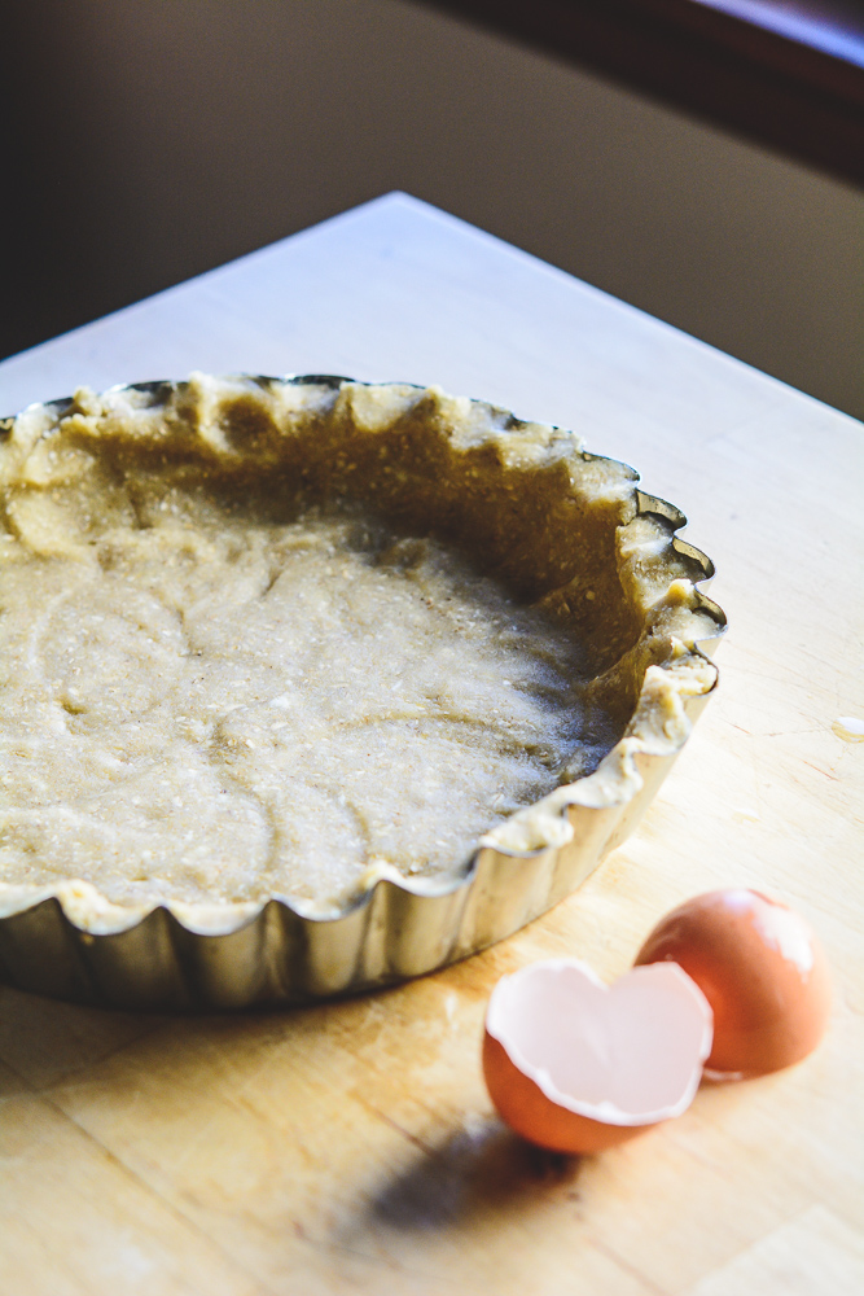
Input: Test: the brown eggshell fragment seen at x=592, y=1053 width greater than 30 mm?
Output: Yes
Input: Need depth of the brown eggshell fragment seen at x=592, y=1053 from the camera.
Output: Around 385 mm.
